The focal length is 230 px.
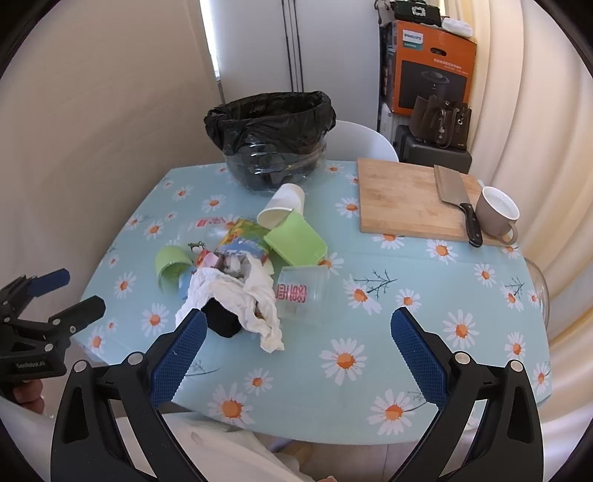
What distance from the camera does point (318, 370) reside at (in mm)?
255

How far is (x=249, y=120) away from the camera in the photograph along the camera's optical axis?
329 mm

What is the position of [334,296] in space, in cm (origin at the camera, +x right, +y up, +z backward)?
(5.7, -7.2, -32.2)

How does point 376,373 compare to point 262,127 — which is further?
point 262,127

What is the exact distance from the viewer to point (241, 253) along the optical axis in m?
0.321

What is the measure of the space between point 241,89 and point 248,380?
1522 millimetres

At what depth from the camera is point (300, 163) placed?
0.417 meters

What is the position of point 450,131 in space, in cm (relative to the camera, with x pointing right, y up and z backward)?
(69.0, 51.8, -74.9)

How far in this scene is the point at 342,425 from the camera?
0.204m

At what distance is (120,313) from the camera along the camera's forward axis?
321mm

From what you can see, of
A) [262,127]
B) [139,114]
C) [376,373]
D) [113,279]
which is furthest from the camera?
[139,114]

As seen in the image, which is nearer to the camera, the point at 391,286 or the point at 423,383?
the point at 423,383

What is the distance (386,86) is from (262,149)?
3.752 ft

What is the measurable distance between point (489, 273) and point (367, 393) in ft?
1.014

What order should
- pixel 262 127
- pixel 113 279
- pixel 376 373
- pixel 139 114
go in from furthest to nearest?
1. pixel 139 114
2. pixel 113 279
3. pixel 262 127
4. pixel 376 373

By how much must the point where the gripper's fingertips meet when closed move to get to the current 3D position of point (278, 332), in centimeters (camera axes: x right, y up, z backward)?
(-2.1, -6.4, -12.8)

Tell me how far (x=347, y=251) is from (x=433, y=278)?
15.3cm

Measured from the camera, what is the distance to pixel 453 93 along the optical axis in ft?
2.424

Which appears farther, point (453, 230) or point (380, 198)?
point (380, 198)

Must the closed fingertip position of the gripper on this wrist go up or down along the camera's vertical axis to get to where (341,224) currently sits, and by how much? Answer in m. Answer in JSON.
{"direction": "up", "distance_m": 0.078}

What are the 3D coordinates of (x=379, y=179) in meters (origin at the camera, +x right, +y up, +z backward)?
(0.187, 0.151, -0.471)

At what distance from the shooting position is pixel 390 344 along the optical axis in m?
0.265

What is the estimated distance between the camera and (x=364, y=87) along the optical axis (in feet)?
3.511

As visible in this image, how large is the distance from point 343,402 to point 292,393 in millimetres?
63

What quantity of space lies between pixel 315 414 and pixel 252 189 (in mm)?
422

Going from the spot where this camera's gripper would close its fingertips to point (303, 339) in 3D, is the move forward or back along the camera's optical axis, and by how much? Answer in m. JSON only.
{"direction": "forward", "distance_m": 0.156}

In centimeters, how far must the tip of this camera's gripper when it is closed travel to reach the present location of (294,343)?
17.8
